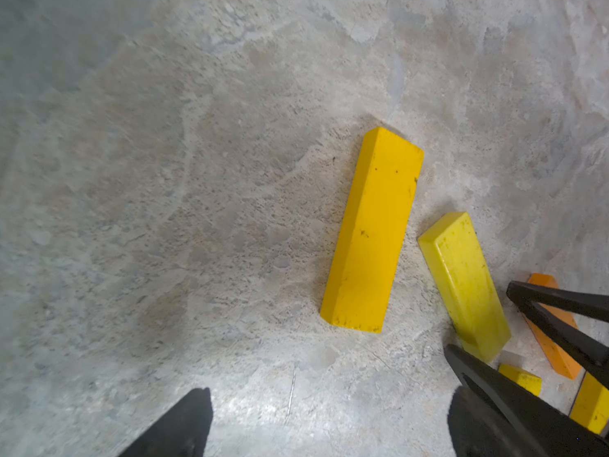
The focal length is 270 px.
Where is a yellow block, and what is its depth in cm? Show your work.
Pixel: (391, 160)
Edges: (349, 327), (396, 135)
Apparent span = √((396 - 349)² + (327 - 135)²) = 198 px
Actual span ≈ 8.6 cm
Depth = focal length · actual span / apparent span = 270 · 8.6 / 198 = 11.7 cm
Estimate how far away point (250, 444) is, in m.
0.125
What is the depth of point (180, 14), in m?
0.102
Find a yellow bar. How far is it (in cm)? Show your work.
Pixel: (534, 379)
Edges: (501, 363), (540, 388)
Apparent span = √((540 - 501)² + (388 - 363)²) = 46 px
Actual span ≈ 3.1 cm
Depth = focal length · actual span / apparent span = 270 · 3.1 / 46 = 18.2 cm
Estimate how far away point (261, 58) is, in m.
0.115
